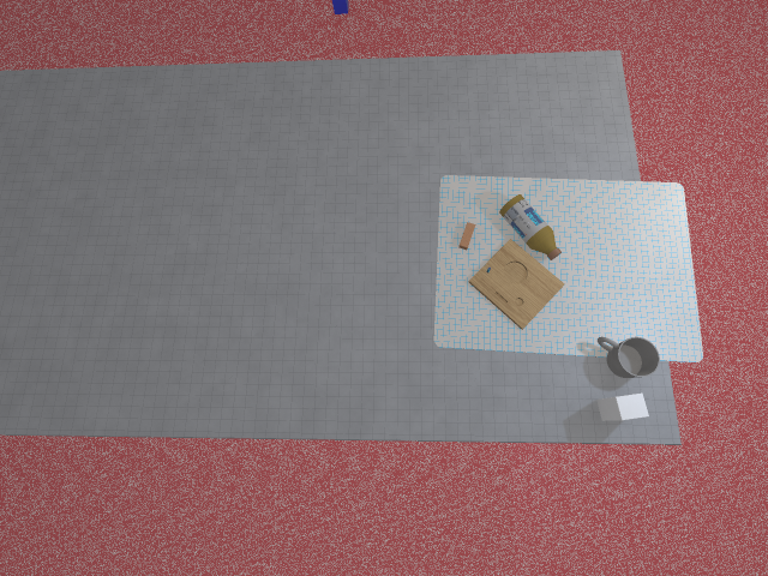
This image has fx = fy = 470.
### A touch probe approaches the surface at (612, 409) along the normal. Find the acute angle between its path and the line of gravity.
approximately 89°

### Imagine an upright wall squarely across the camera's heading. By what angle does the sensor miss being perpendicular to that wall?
approximately 16°

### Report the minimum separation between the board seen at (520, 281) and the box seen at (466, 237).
approximately 54 mm

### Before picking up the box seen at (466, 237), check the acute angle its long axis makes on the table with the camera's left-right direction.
approximately 70°

